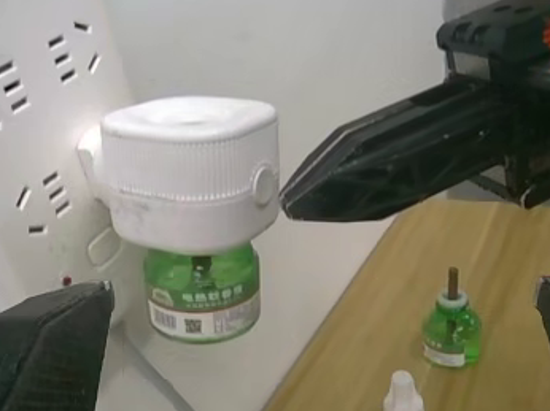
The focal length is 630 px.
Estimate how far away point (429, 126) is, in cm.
18.7
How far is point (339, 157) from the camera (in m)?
0.186
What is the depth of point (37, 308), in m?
0.083
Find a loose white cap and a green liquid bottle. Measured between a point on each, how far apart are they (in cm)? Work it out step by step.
Loose white cap: at (404, 405), depth ≈ 41.1 cm
Green liquid bottle: at (197, 295), depth ≈ 22.0 cm
Difference in the image plane ≈ 14.3 cm
Depth difference = 41.1 - 22.0 = 19.1 cm
Straight-line distance = sqrt(difference in the image plane^2 + depth difference^2) = sqrt(14.3^2 + 19.1^2) = 23.9 cm
